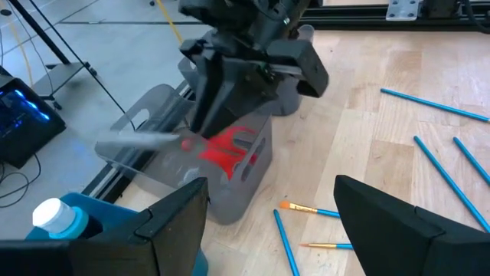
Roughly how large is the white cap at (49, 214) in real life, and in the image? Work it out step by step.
Real size: about 3.3 cm
Endpoints: (37, 206), (68, 227)
Apparent size = sqrt((68 - 37)^2 + (227 - 206)^2) = 37 px
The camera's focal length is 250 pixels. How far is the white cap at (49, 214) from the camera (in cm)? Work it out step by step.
Distance = focal length * real size / apparent size = 250 * 3.3 / 37 = 22.3 cm
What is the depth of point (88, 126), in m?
1.974
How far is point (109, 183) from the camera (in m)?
0.339
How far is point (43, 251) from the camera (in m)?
0.035
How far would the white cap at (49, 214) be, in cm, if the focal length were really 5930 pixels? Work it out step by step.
Distance = focal length * real size / apparent size = 5930 * 3.3 / 37 = 528.9 cm
